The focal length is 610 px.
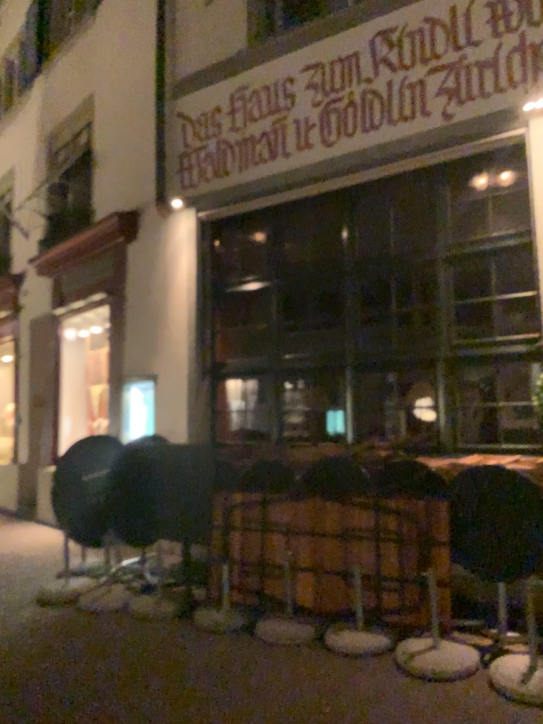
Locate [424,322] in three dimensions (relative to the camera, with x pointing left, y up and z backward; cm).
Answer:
(-125, 26, -498)

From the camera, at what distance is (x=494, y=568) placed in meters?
3.68

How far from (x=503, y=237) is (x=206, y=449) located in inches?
111

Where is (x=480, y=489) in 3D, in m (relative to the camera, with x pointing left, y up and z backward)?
(-1.29, -0.83, -3.75)

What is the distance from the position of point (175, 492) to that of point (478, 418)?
247 centimetres

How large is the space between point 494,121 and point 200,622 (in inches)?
164

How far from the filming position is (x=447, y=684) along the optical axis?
315cm

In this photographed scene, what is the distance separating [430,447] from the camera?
4.77 meters

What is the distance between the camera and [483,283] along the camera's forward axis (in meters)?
4.76

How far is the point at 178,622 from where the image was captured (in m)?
4.16

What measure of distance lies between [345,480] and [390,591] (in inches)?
29.4

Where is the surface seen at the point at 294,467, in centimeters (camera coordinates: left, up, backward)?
(-18, -86, -467)

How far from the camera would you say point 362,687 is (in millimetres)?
3172

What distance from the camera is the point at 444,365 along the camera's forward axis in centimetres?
488

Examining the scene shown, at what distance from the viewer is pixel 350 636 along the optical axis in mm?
3633

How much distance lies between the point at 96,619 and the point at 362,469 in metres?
2.14

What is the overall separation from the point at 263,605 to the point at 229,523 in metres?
0.62

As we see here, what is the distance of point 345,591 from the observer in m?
3.98
